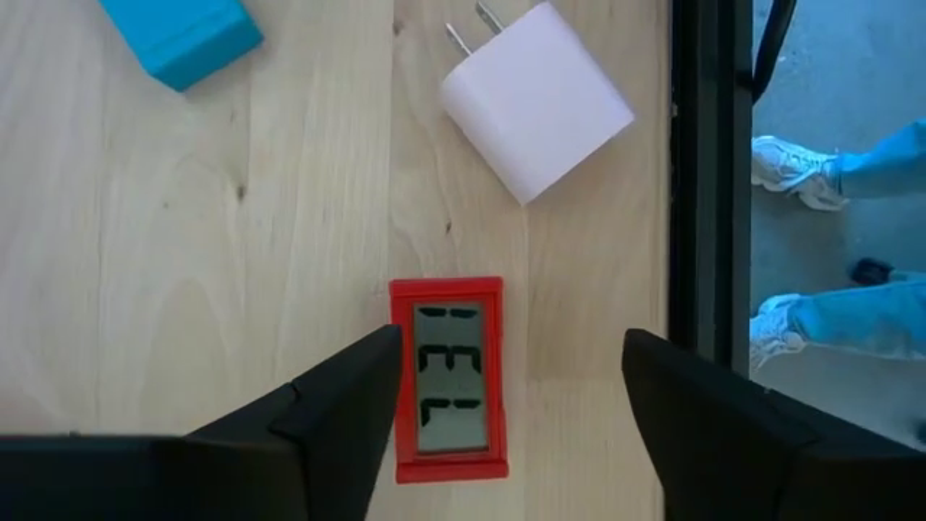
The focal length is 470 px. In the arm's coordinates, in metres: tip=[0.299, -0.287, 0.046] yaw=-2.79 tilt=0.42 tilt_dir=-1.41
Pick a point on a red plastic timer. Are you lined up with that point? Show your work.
Red plastic timer: at (450, 379)
Spot straight below the gripper: (490, 333)
Offset right in the picture ≈ -0.013 m
Offset up in the picture ≈ -0.014 m
Picture right, in the arm's axes = (cos(yaw), sin(yaw)) = (cos(-2.79), sin(-2.79)) = (-0.939, -0.344)
Picture up, in the arm's axes = (-sin(yaw), cos(yaw)) = (0.344, -0.939)
Move = offset right × picture right + offset up × picture up = -0.013 × (-0.939, -0.344) + (-0.014) × (0.344, -0.939) = (0.007, 0.018) m
New position = tip + move = (0.299, -0.287) + (0.007, 0.018) = (0.306, -0.269) m
Length of the move = √(0.007² + 0.018²) = 0.019 m
Lined up (within 0.02 m)? 0.019 < 0.02, so yes
